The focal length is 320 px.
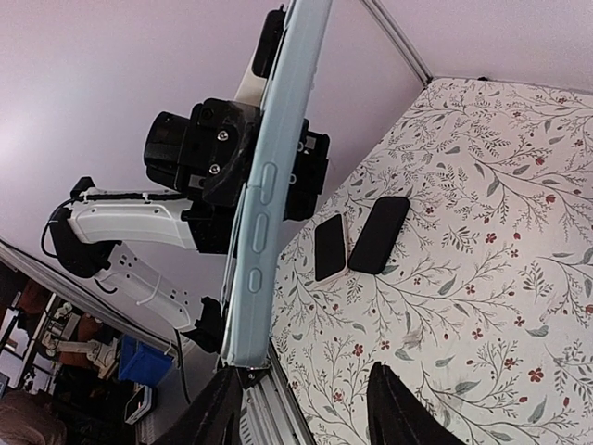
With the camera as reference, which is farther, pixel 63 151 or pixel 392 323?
pixel 63 151

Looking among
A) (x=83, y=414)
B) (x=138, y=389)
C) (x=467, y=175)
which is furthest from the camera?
(x=83, y=414)

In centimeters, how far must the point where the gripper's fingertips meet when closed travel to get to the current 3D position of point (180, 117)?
25.8

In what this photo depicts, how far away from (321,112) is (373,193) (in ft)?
0.79

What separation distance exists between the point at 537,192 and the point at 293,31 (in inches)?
17.01

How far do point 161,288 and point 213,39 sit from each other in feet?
1.64

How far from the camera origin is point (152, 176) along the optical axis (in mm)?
287

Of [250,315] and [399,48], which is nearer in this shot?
[250,315]

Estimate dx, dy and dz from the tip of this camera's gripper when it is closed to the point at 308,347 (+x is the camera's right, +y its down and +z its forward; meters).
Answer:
(0.016, 0.160, 0.411)

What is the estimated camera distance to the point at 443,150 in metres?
0.54

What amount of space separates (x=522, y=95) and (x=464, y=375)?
0.50 m

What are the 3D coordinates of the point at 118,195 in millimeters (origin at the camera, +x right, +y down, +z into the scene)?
(-221, -32, 345)

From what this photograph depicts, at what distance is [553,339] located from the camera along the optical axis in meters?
0.25

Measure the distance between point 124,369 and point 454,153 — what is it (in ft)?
3.17

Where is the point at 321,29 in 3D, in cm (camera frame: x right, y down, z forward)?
(0.8, -6.2, 9.0)

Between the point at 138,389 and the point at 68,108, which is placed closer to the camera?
the point at 68,108

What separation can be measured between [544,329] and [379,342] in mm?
227

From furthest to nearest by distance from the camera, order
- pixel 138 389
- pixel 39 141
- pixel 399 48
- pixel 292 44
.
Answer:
pixel 138 389
pixel 399 48
pixel 39 141
pixel 292 44

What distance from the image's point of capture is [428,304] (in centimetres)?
39.8

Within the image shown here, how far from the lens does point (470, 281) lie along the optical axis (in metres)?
0.37

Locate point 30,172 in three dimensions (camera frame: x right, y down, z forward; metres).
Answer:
(-0.594, -0.106, 0.520)

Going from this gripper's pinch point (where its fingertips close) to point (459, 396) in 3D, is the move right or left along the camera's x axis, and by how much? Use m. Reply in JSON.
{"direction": "right", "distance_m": 0.184}

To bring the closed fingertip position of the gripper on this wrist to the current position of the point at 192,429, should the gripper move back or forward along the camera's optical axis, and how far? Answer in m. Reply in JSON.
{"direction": "back", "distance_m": 0.035}

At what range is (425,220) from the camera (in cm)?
48.7

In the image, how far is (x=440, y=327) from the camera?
36.5 centimetres

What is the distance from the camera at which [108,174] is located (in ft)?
1.95

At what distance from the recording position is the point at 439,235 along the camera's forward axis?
0.45 m
